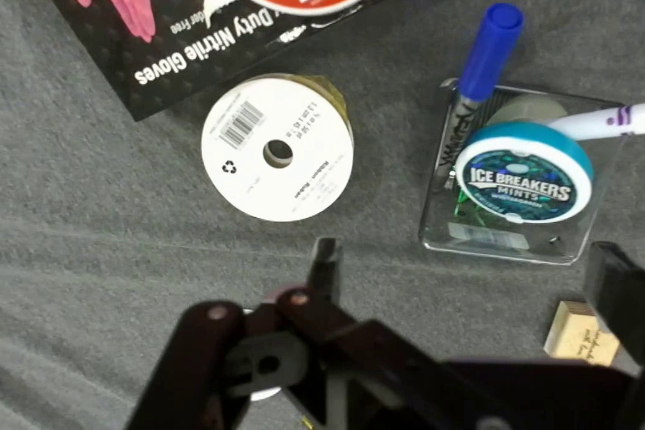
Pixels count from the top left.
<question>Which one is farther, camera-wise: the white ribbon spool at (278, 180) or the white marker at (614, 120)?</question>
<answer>the white ribbon spool</answer>
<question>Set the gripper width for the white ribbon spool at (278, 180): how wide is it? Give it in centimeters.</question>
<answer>10 cm</answer>
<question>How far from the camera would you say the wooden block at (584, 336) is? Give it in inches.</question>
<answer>15 in</answer>
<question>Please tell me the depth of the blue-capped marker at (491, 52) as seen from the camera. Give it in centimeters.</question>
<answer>19 cm</answer>
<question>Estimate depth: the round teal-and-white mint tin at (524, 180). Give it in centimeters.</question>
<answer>25 cm</answer>
